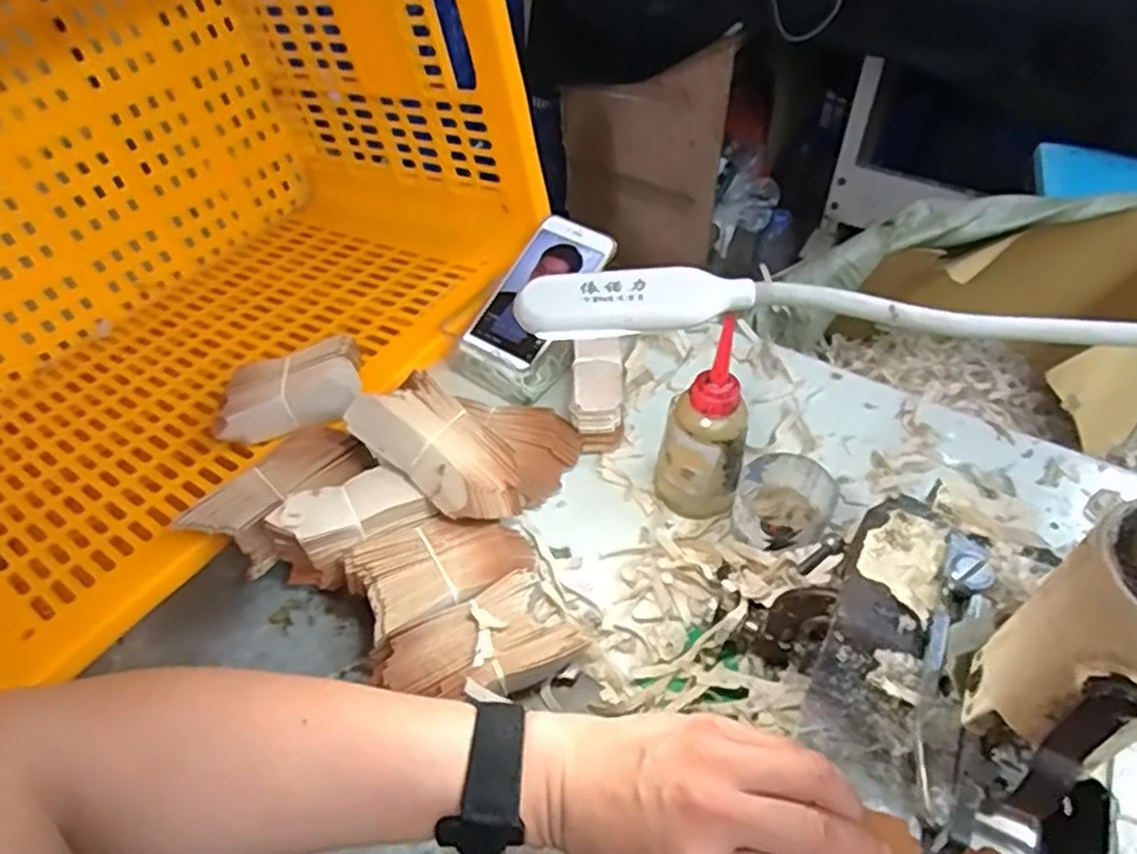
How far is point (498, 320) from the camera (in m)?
0.66
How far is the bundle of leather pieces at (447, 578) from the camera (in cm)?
52.3
